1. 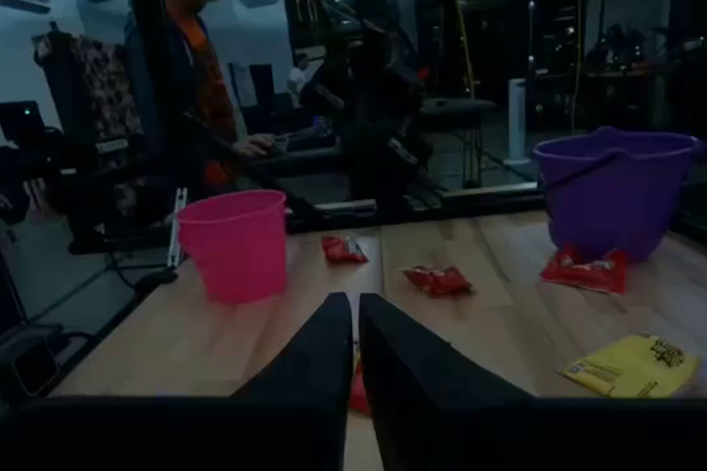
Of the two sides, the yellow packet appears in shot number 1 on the right.
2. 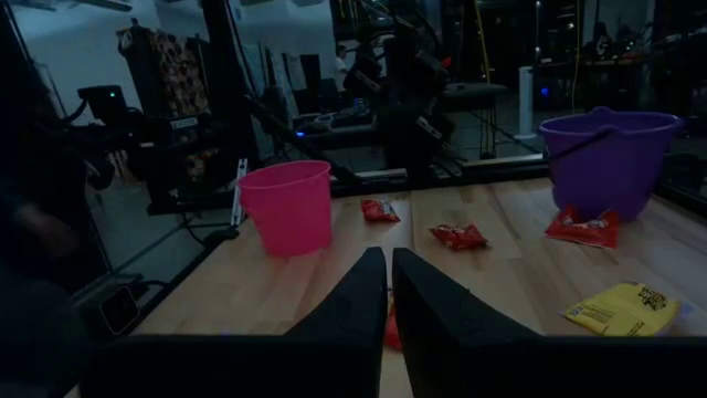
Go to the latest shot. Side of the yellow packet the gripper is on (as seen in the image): left
